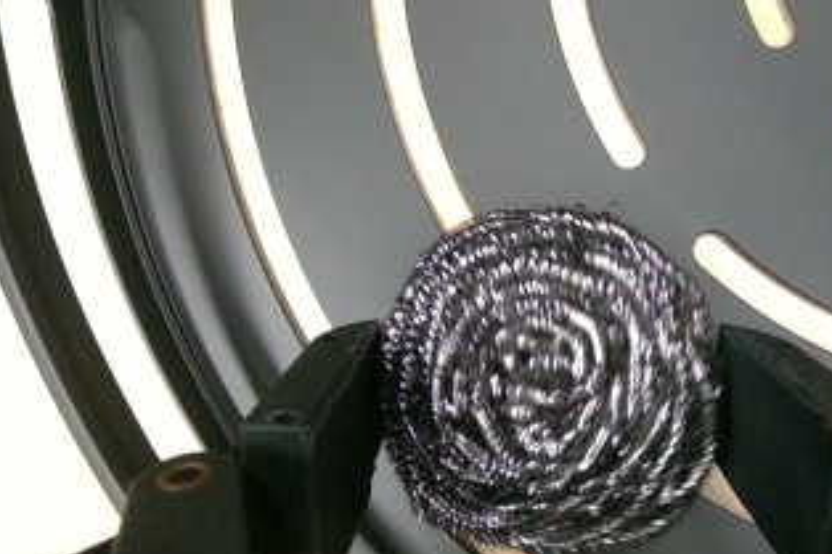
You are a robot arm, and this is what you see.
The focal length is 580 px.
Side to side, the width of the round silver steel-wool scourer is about 46 millimeters.
